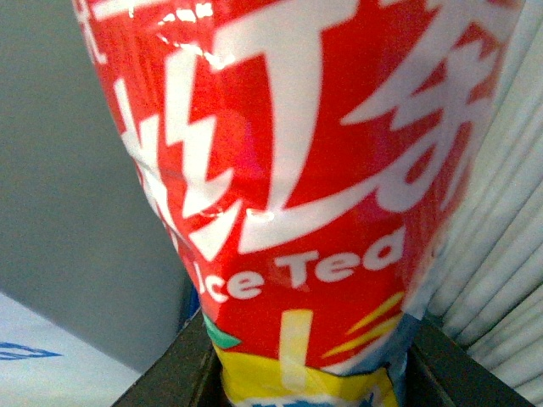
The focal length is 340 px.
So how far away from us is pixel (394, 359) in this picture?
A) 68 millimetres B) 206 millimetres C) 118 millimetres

A)

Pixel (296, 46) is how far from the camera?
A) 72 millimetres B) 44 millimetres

B)

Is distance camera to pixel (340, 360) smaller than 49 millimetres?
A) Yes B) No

B)

